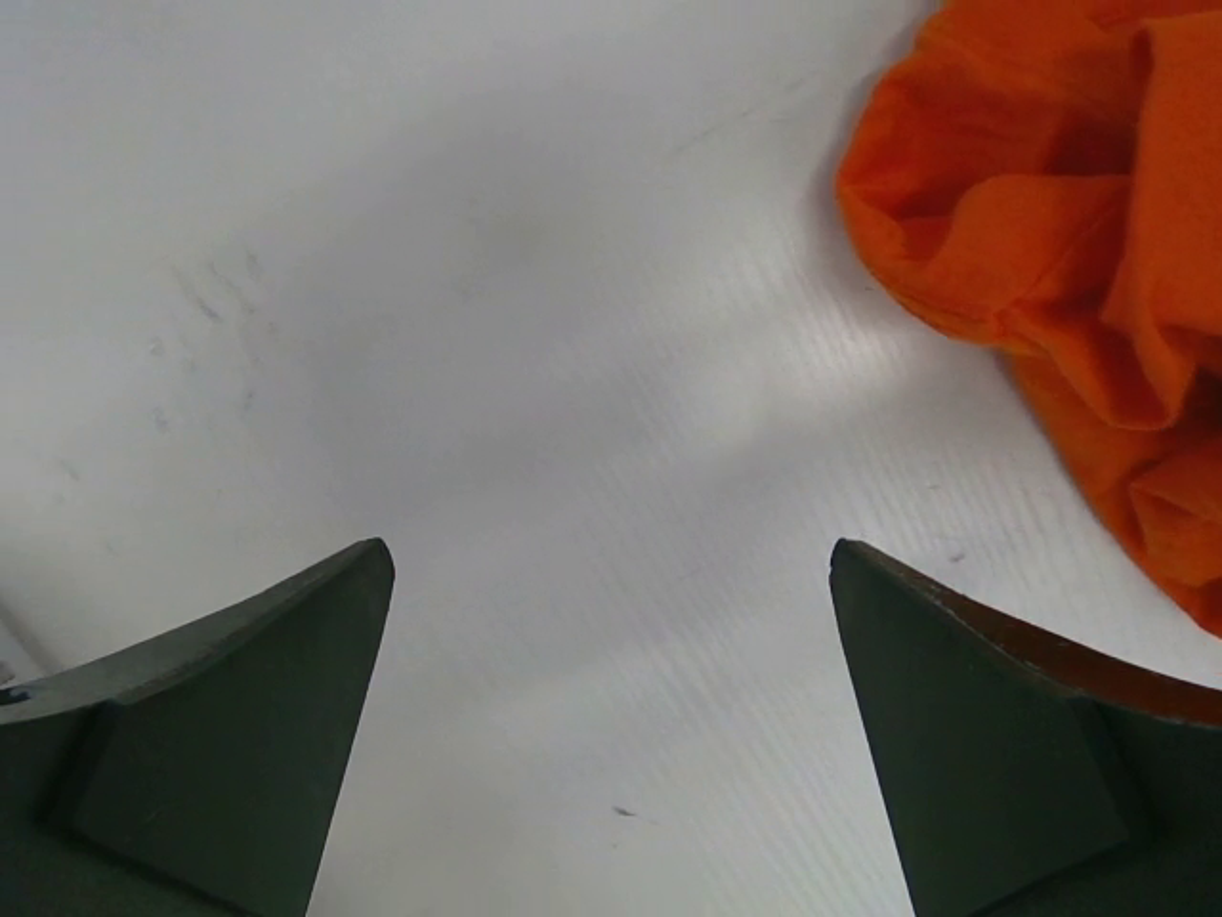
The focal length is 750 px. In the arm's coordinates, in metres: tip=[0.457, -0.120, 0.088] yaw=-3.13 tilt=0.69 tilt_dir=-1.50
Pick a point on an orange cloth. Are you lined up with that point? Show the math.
Orange cloth: at (1028, 182)
Spot straight below the gripper: (623, 480)
Error right in the image ≈ 0.098 m
Error up in the image ≈ 0.080 m
Image right, in the arm's axes = (cos(yaw), sin(yaw)) = (cos(-3.13), sin(-3.13)) = (-1.000, -0.012)
Image up, in the arm's axes = (-sin(yaw), cos(yaw)) = (0.012, -1.000)
Move = error right · image right + error up · image up = 0.098 · (-1.000, -0.012) + 0.080 · (0.012, -1.000) = (-0.097, -0.081) m
Target = tip + move = (0.457, -0.120) + (-0.097, -0.081) = (0.360, -0.201) m
Length of the move = √((-0.097)² + (-0.081)²) = 0.126 m
Lined up (within 0.02 m)? 0.126 ≥ 0.02, so no
